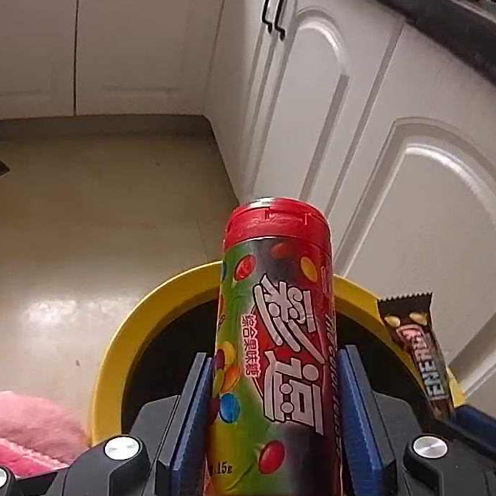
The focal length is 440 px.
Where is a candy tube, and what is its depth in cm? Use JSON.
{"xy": [274, 358], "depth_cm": 10.6}
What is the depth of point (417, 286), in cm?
46.3
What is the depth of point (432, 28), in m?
0.380
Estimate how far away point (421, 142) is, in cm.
43.9
